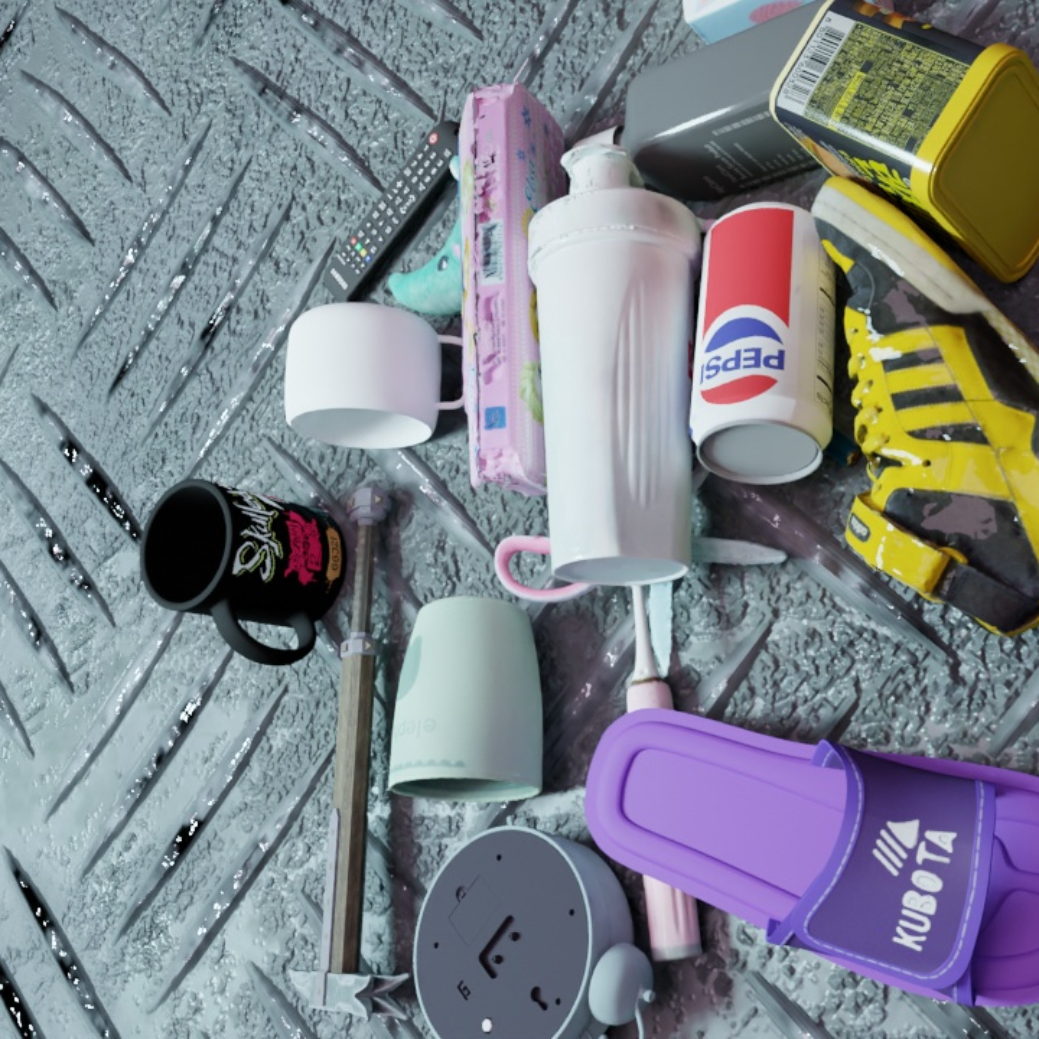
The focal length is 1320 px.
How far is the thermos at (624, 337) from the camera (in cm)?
70.3
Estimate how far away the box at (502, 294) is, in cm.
76.6
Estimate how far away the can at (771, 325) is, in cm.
67.4
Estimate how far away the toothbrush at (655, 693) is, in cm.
70.8
